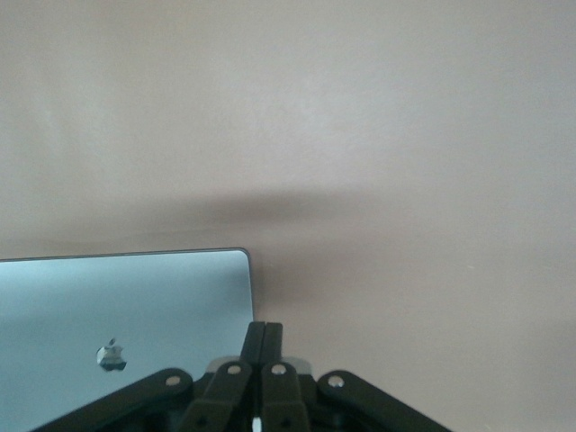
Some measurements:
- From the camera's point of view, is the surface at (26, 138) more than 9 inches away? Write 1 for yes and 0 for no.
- 1
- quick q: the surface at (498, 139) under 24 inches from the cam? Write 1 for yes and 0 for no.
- 1
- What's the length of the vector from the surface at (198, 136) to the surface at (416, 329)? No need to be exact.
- 12 inches
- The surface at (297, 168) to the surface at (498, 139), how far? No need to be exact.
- 8 inches
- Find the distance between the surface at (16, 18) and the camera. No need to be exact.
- 13 inches
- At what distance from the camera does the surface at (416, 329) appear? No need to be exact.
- 14 inches
